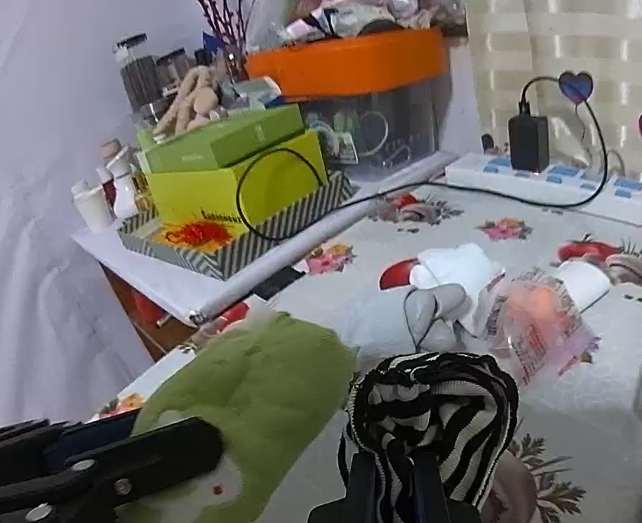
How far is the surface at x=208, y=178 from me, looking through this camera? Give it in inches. I'd say 21.1 in.
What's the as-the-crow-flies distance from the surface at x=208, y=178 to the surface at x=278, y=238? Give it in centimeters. Estimated: 12.3 cm.
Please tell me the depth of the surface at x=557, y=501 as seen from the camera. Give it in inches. 6.8 in, roughly.
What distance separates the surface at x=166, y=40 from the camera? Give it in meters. Somewhere near 0.964 m.
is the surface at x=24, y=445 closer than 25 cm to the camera Yes.
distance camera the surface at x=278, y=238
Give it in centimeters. 51.4 cm, roughly.
